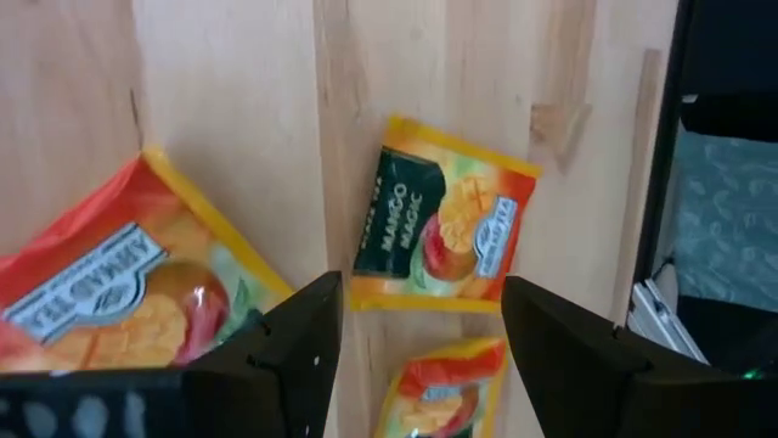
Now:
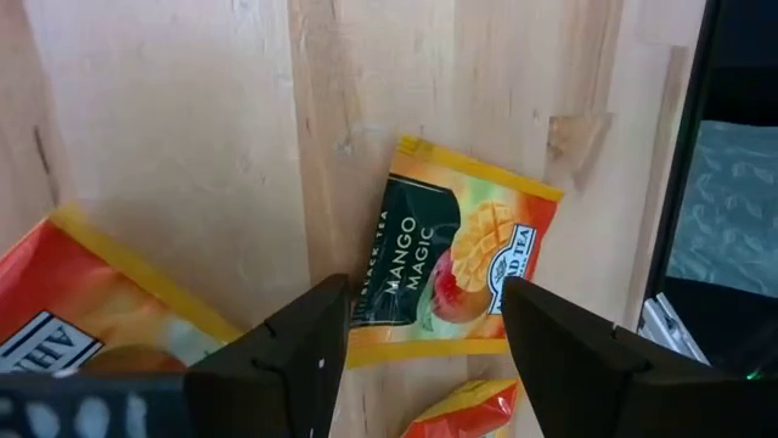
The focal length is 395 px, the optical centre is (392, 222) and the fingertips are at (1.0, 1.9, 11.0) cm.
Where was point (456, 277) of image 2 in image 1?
[444, 239]
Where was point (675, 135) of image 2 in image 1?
[654, 133]
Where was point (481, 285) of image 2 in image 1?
[468, 248]
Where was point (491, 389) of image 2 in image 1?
[482, 344]
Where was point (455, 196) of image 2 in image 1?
[440, 168]
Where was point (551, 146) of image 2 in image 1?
[533, 130]
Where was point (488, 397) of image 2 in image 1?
[478, 350]
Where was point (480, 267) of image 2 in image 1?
[466, 231]
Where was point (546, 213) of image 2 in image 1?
[526, 188]
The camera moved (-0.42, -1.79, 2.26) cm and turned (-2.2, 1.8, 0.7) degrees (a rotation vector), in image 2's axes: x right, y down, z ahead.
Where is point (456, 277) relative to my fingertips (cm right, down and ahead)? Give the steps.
In image 1: (444, 239)
Lens distortion: small
With the camera's turn undone = (444, 239) rotated by (2.2, -1.8, -0.7) degrees = (431, 223)
Parallax in y = 223 - 277 = -54 px
Pixels from centre = 223 - 222 = 1 px
Depth = (focal length * move down - pixels from centre * move ahead) / parallax = (395 * (-1.79) - 1 * 2.26) / (-54) = (-707.05 - 2.26) / (-54) = -709.31 / (-54) = 13.1 cm
Right of the camera = (x - centre x) * depth / focal length = (456 - 392) * 13.1 / 395 = 2.1 cm
Down from the camera = (y - centre y) * depth / focal length = (277 - 222) * 13.1 / 395 = 1.8 cm
From the fingertips = (right, down, depth) - fingertips = (2.1, 1.8, 13.1) - (1.0, 1.9, 11.0) = (1.1, -0.1, 2.1) cm
Would closing now pinch that exact spot? no
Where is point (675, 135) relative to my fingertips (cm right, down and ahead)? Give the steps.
In image 1: (654, 133)
Lens distortion: small
With the camera's turn undone = (654, 133) rotated by (2.2, -1.8, -0.7) degrees = (638, 116)
Parallax in x = 638 - 675 = -37 px
Pixels from centre = 638 - 392 = 246 px
Depth = (focal length * move right - pixels from centre * move ahead) / parallax = (395 * (-0.42) - 246 * 2.26) / (-37) = (-165.9 - 555.96) / (-37) = -721.86 / (-37) = 19.5 cm
Right of the camera: about 14.2 cm
Down from the camera: about -4.4 cm
From the fingertips = (right, down, depth) - fingertips = (14.2, -4.4, 19.5) - (1.0, 1.9, 11.0) = (13.2, -6.3, 8.5) cm
Would closing now pinch that exact spot? no
